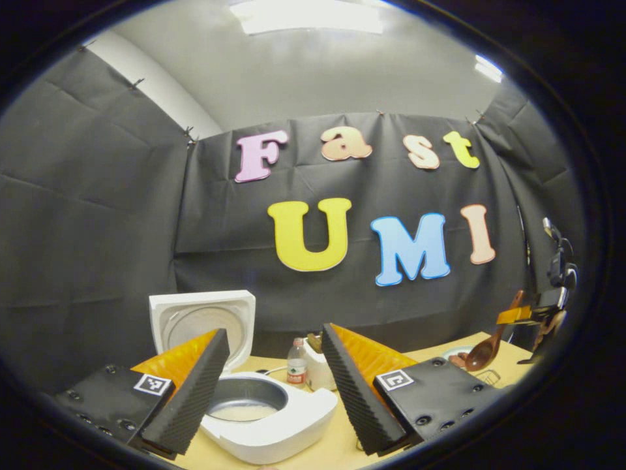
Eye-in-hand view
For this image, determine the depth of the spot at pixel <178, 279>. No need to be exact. 903 millimeters
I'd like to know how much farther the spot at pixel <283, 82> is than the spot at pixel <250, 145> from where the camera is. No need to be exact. 742 millimeters
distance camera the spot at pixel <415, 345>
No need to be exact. 744 millimeters
